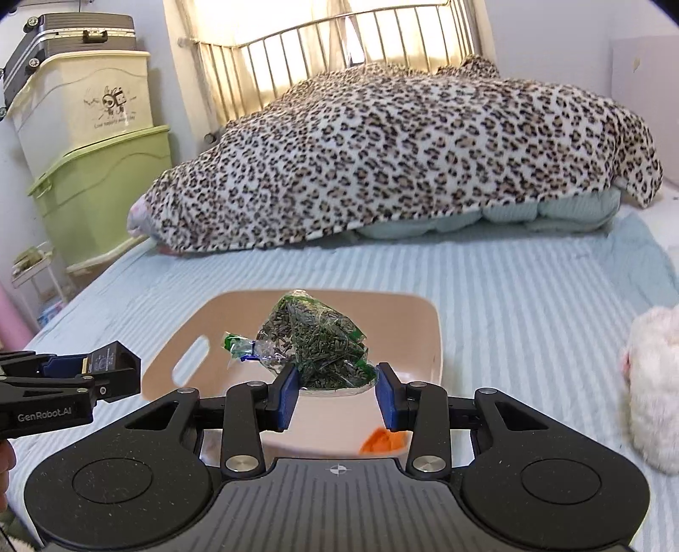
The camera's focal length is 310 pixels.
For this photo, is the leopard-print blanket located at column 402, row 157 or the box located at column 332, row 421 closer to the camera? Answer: box
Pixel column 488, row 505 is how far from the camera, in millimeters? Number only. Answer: 43
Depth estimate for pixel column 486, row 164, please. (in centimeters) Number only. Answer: 54.9
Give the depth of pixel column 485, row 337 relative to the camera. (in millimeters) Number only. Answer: 409
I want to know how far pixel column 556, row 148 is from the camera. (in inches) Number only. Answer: 19.0
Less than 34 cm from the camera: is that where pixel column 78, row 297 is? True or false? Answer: false
